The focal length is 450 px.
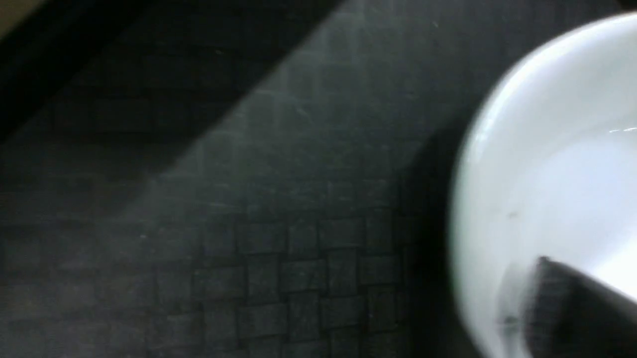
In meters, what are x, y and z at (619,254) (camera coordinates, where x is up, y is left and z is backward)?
(-0.021, -0.092, -0.139)

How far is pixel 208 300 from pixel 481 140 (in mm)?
81

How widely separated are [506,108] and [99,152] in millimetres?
101

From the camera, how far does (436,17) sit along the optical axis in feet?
0.441

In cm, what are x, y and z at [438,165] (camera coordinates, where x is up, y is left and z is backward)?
(0.6, -3.6, -13.6)

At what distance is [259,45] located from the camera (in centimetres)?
12.0

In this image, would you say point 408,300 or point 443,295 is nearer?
point 408,300

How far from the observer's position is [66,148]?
0.355 ft

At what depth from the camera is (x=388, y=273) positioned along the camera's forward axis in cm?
13.1

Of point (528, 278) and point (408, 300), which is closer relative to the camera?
point (408, 300)

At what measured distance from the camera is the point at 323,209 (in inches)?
4.96

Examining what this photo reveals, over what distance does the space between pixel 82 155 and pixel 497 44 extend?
0.122m

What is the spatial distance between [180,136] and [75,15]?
35 millimetres

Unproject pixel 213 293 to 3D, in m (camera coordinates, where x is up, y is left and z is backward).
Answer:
(-0.028, 0.028, -0.118)

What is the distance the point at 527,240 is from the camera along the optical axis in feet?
0.412

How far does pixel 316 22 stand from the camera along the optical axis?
0.124 meters

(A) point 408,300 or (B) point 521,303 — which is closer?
(A) point 408,300

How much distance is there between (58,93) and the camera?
0.354 feet

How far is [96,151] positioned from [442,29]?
102 millimetres

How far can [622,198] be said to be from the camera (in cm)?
13.7

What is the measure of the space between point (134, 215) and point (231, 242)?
0.082 ft
